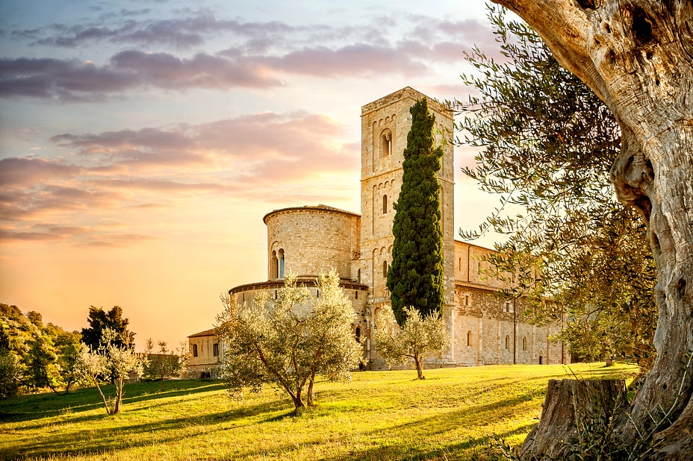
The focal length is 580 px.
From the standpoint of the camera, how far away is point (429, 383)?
23.5 metres

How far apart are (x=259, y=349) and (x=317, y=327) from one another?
2.12m

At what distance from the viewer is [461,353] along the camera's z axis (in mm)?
42594

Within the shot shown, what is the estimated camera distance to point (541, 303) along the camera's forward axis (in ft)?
28.7

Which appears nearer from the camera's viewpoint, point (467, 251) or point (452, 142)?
point (452, 142)

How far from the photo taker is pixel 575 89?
25.0 feet

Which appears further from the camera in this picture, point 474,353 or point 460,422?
point 474,353

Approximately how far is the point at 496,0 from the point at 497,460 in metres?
4.38

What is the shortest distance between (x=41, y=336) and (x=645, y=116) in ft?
167

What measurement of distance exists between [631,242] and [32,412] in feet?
86.8

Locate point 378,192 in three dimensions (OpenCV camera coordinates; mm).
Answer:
(2387, -2893, 43281)

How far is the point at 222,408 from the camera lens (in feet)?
70.9

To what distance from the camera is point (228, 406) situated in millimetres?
21969

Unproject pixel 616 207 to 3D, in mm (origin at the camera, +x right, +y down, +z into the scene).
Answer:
(3722, -314, 7934)

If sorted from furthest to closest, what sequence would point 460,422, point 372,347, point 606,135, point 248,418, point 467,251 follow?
point 467,251, point 372,347, point 248,418, point 460,422, point 606,135

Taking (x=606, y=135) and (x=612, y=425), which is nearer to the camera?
(x=612, y=425)

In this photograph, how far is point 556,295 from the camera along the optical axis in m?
8.66

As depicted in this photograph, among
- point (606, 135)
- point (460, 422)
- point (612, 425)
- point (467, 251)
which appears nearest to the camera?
point (612, 425)

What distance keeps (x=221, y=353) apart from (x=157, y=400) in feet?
49.2

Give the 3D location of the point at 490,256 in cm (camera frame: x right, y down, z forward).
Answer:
(211, 39, 839)

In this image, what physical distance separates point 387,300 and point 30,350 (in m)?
26.1

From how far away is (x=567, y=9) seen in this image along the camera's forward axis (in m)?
5.38

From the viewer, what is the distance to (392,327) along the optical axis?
36500mm
